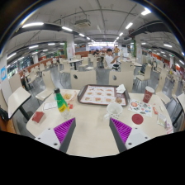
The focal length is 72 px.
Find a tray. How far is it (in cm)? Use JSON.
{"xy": [102, 94], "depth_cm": 64.1}
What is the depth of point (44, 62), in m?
5.530
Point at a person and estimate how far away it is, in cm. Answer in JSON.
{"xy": [108, 58], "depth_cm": 238.1}
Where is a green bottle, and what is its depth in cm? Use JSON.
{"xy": [59, 101], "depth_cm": 35.0}
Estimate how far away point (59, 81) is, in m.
2.924
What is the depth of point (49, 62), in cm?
508.0
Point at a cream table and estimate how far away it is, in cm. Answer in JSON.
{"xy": [92, 116], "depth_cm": 45.6}
